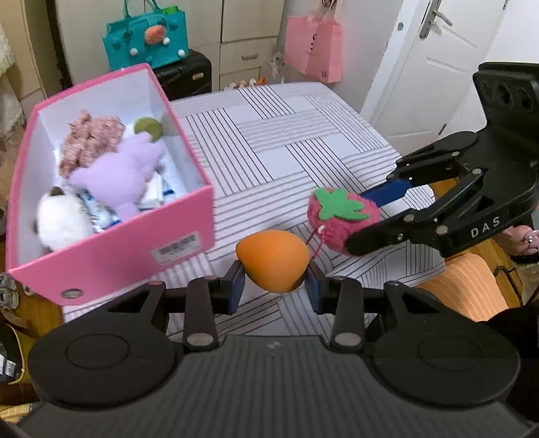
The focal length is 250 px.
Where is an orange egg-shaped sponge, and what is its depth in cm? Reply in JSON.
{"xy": [276, 257], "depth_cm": 14.2}
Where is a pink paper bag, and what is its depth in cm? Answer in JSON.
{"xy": [313, 43], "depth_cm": 89.9}
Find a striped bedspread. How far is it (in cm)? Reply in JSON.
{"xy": [266, 145], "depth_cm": 39.2}
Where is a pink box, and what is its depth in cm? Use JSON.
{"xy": [137, 248], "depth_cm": 19.2}
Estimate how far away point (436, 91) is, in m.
1.022
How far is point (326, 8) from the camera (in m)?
0.787
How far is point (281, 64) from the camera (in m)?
1.184
